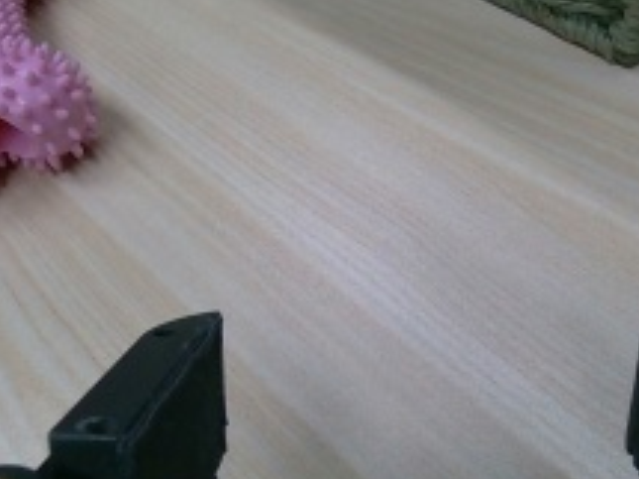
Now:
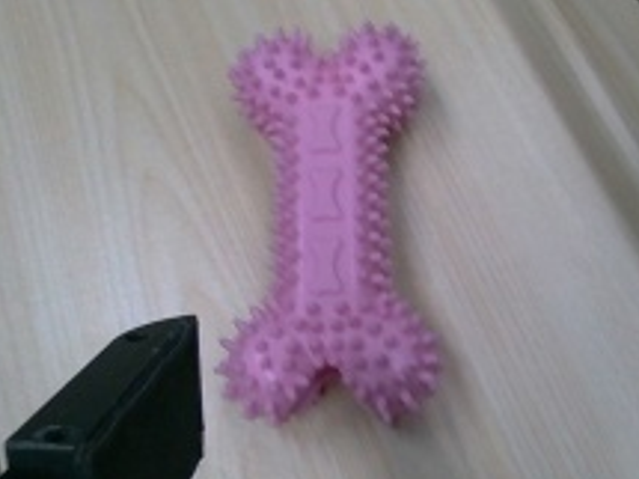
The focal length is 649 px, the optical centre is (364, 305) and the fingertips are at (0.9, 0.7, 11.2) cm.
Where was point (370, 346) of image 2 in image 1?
[6, 82]
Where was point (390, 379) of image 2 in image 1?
[39, 104]
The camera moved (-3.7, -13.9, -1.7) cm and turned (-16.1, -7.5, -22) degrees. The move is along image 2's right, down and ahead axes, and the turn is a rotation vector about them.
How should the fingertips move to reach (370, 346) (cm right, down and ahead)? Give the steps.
Same point in image 1: (6, 82)
Lens distortion: small
With the camera's turn undone = (6, 82) rotated by (16.1, 7.5, 22) degrees = (213, -251)
Disparity in y = -251 − 346 = -597 px
Pixels from centre = -251 − 305 = -556 px
Depth = (focal length × move down − pixels from centre × move ahead) / disparity = (649 × (-13.9) − (-556) × (-1.7)) / (-597) = (-9021.1 − 945.2) / (-597) = -9966.3 / (-597) = 16.7 cm
Right of the camera = (x − centre x) × depth / focal length = (370 − 364) × 16.7 / 649 = 0.2 cm
Down from the camera = (y − centre y) × depth / focal length = (346 − 305) × 16.7 / 649 = 1.1 cm
Offset = (right, down, depth) − fingertips = (0.2, 1.1, 16.7) − (0.9, 0.7, 11.2) = (-0.7, 0.4, 5.5) cm
Would closing now pinch that exact spot? no
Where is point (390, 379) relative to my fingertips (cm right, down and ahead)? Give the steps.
Same point in image 1: (39, 104)
Lens distortion: small
With the camera's turn undone = (39, 104) rotated by (16.1, 7.5, 22) degrees = (239, -211)
Disparity in y = -211 − 379 = -590 px
Pixels from centre = -211 − 305 = -516 px
Depth = (focal length × move down − pixels from centre × move ahead) / disparity = (649 × (-13.9) − (-516) × (-1.7)) / (-590) = (-9021.1 − 877.2) / (-590) = -9898.3 / (-590) = 16.8 cm
Right of the camera = (x − centre x) × depth / focal length = (390 − 364) × 16.8 / 649 = 0.7 cm
Down from the camera = (y − centre y) × depth / focal length = (379 − 305) × 16.8 / 649 = 1.9 cm
Offset = (right, down, depth) − fingertips = (0.7, 1.9, 16.8) − (0.9, 0.7, 11.2) = (-0.2, 1.2, 5.6) cm
Would closing now pinch that exact spot? no
